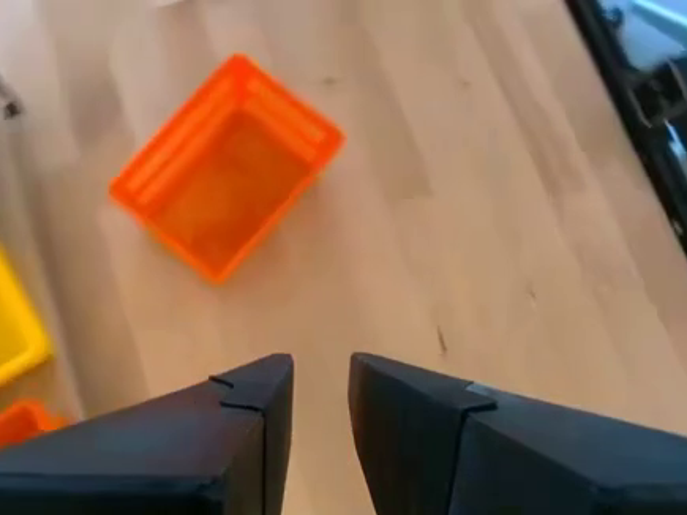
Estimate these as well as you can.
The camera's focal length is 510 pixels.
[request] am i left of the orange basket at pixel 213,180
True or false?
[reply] false
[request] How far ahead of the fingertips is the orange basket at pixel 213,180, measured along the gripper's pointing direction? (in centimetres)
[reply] around 35.7 cm
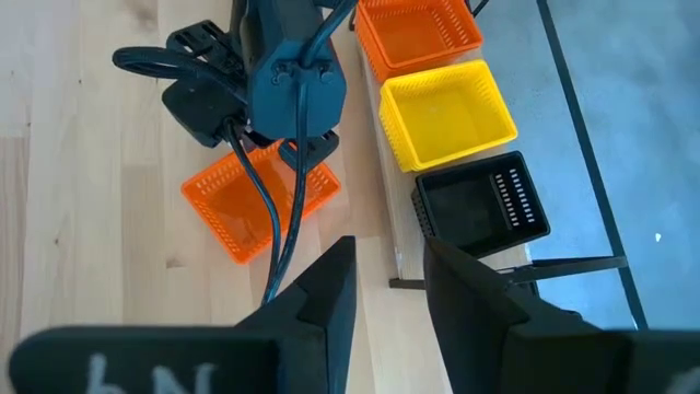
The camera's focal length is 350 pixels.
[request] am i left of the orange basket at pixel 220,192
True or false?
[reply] false
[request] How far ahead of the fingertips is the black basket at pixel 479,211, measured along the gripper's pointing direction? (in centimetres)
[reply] around 35.7 cm
